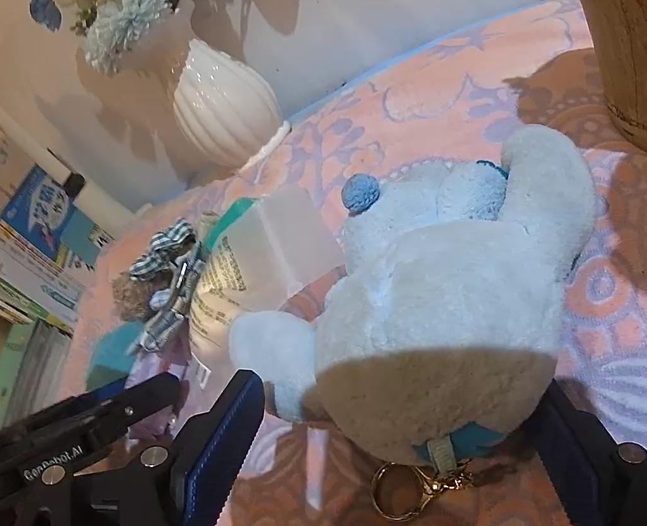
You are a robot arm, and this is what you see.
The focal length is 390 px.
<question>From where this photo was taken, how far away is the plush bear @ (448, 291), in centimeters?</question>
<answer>8.1</answer>
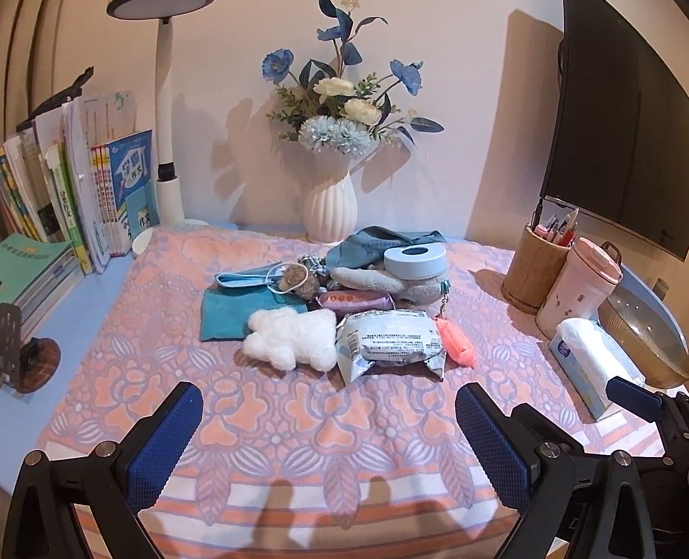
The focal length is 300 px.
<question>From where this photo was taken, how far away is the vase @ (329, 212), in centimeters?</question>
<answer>47.1</answer>
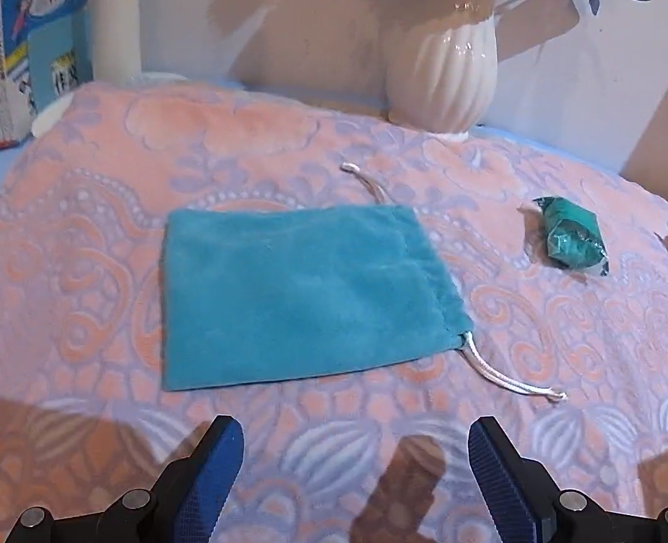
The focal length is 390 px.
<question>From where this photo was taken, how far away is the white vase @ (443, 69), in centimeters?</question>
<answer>26.0</answer>
